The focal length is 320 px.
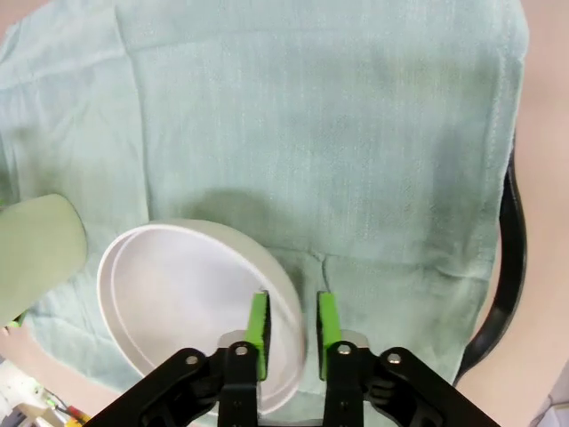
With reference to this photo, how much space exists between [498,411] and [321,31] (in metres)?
0.279

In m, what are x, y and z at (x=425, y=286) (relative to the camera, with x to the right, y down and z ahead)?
(0.072, 0.034, 0.157)

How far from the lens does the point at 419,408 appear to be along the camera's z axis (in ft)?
0.253

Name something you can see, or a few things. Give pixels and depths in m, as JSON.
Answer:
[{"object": "bowl", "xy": [178, 294], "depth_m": 0.178}]

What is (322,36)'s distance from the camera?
0.132 metres

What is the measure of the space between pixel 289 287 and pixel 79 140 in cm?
17.4

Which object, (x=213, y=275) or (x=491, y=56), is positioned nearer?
(x=491, y=56)

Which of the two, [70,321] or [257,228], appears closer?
[257,228]

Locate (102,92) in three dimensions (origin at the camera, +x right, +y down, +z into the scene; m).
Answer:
(-0.118, -0.082, 0.170)

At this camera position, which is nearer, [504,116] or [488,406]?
[504,116]

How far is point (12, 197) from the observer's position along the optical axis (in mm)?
226

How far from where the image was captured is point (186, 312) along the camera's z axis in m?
0.181

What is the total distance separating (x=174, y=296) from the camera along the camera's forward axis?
17.8 centimetres

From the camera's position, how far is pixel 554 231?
0.441 feet

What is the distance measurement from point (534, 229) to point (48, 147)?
0.329m

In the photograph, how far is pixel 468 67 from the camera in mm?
113

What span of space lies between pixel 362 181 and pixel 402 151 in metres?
0.024

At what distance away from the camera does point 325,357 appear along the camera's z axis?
0.103 meters
